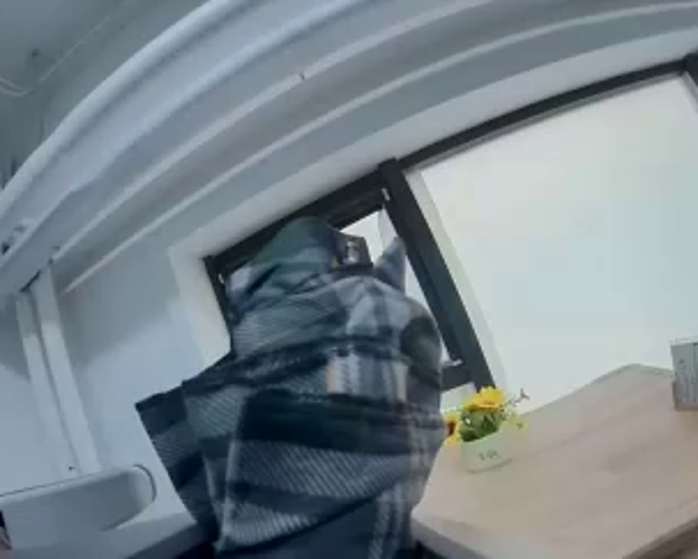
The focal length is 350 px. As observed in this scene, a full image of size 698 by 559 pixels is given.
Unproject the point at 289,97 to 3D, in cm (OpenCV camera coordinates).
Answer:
(-20.3, -66.0, 120.1)

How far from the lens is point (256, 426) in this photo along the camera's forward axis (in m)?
0.068

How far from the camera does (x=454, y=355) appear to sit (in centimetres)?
130.5

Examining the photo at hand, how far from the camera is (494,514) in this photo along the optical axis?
509 mm

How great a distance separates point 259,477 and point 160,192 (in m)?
1.530

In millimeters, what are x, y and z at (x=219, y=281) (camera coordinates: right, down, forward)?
(-585, 0, 1521)

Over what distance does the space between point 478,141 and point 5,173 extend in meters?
2.302

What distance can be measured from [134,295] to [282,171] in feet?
2.678

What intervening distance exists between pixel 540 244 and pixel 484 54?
74.4 centimetres

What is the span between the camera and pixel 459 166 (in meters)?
1.452

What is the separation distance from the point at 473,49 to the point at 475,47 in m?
0.014

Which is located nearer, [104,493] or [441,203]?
[104,493]

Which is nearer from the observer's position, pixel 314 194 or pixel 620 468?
pixel 620 468

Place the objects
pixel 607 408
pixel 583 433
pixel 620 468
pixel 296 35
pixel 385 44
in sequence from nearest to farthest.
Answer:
pixel 620 468, pixel 583 433, pixel 607 408, pixel 296 35, pixel 385 44

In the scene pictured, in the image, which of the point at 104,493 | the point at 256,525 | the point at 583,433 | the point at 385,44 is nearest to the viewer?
the point at 256,525

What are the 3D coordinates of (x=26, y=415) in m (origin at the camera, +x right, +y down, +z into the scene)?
(-1.605, 0.618, 1.216)

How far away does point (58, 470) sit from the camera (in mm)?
1034

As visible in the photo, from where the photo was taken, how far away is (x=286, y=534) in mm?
64

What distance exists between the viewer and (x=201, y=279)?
1464 mm

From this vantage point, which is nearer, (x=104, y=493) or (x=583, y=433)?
(x=104, y=493)

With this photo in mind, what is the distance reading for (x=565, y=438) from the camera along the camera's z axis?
68.3 cm

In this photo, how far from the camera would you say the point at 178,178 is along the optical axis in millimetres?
1313

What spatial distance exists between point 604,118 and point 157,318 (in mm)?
2095
